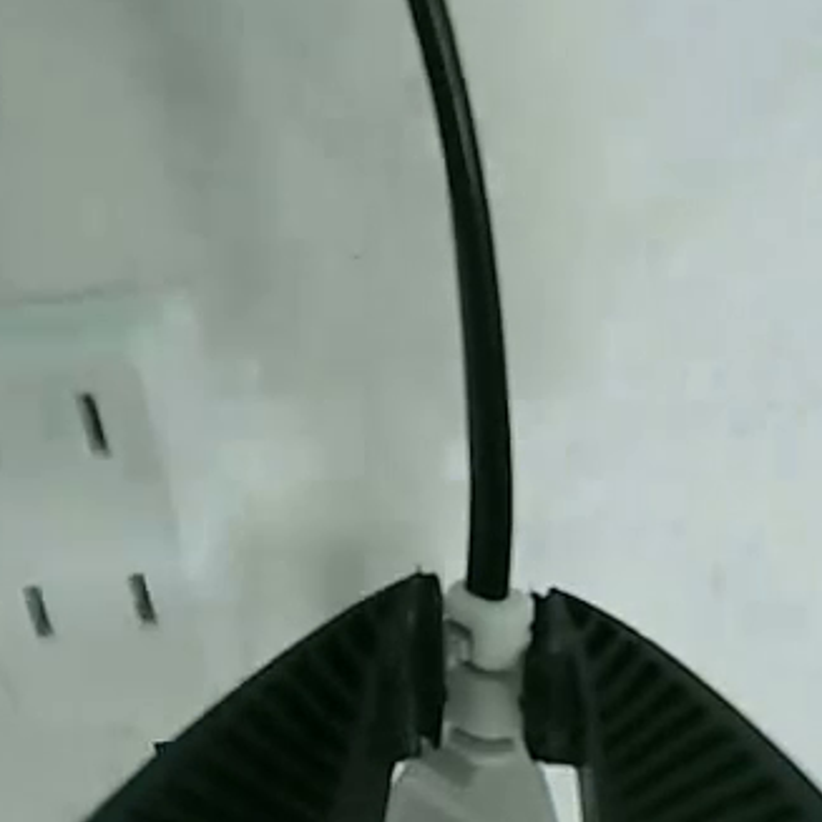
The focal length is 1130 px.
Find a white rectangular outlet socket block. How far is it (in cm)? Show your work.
Location: (49, 506)
Edge pixels: (38, 303), (110, 719)
Apparent size = √((110 − 38)² + (719 − 303)²) = 422 px
Physical size ≈ 5.8 cm
Depth = focal length × physical size ÷ apparent size = 1130 × 5.8 ÷ 422 = 15.5 cm
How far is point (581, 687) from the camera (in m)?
0.12
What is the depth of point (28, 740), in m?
0.16
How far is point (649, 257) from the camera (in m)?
0.14
